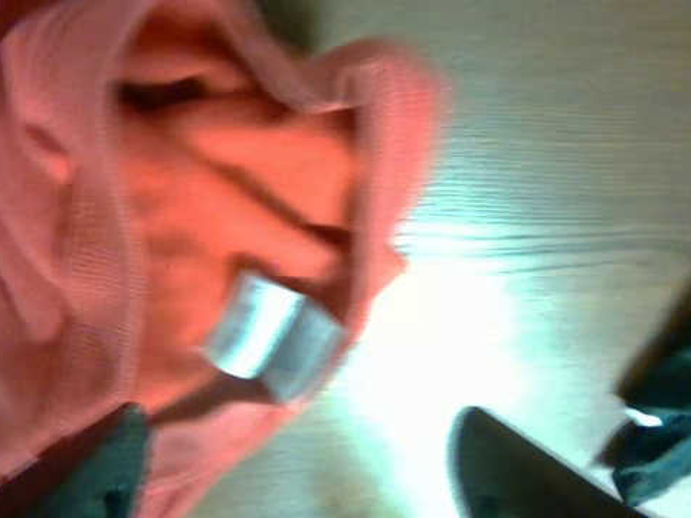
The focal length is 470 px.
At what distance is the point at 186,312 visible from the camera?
0.466 feet

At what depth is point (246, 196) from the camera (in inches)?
5.27

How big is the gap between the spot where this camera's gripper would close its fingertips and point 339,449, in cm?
21.0

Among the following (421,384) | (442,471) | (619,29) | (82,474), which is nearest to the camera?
(82,474)

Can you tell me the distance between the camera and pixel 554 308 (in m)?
0.277

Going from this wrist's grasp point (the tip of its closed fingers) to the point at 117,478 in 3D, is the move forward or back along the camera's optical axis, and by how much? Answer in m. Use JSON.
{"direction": "back", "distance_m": 0.017}

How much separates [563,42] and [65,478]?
0.220 metres

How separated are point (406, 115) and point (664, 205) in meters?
0.208

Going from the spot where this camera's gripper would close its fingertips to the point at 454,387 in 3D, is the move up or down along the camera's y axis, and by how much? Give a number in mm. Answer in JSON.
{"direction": "down", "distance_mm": 43}

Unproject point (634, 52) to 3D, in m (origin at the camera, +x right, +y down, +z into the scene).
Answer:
(0.121, -0.087, 0.209)

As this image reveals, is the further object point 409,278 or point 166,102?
point 409,278

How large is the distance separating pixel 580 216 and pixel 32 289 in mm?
242

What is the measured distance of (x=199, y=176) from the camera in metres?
0.127

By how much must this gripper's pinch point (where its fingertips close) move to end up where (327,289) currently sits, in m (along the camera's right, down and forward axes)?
(0.004, -0.025, 0.056)

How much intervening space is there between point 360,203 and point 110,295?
0.072m

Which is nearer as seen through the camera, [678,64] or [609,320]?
[678,64]

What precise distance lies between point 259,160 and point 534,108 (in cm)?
13.8

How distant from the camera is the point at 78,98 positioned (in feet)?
0.341

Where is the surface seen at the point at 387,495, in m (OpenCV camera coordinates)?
(0.029, 0.165, 0.328)

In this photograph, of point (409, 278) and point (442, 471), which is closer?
point (409, 278)

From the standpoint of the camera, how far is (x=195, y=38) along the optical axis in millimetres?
111

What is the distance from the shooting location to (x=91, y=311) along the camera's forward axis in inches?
4.72

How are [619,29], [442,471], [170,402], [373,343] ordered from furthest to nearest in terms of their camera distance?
[442,471]
[373,343]
[619,29]
[170,402]

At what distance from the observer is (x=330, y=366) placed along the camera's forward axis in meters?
0.159

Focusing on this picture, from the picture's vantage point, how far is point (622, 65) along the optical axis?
0.691ft

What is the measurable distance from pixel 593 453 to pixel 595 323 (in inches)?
5.65

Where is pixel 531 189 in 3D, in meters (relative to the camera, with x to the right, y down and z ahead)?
(0.087, -0.033, 0.229)
